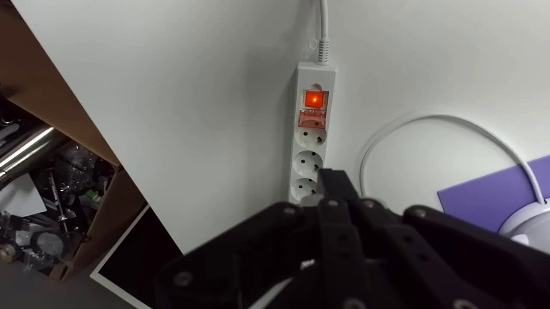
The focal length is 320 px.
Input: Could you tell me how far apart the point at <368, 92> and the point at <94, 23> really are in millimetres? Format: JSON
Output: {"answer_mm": 370}
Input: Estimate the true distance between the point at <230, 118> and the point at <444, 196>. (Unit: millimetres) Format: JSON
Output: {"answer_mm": 331}
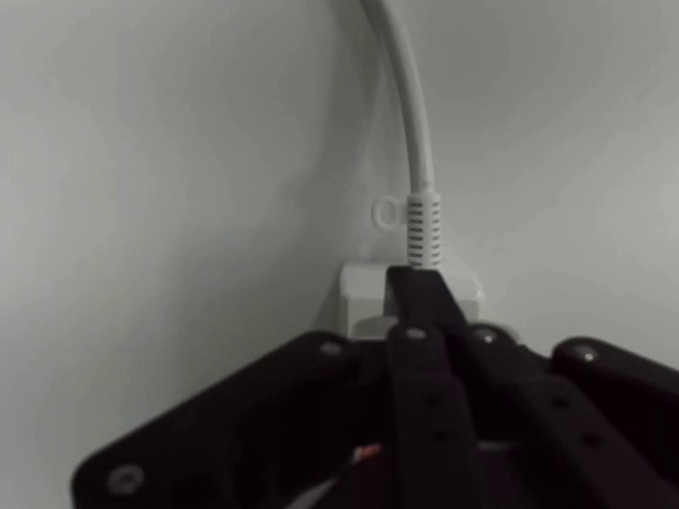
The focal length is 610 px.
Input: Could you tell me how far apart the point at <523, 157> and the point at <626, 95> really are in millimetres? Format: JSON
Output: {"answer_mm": 42}
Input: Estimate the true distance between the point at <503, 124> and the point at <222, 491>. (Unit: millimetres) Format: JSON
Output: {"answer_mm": 184}
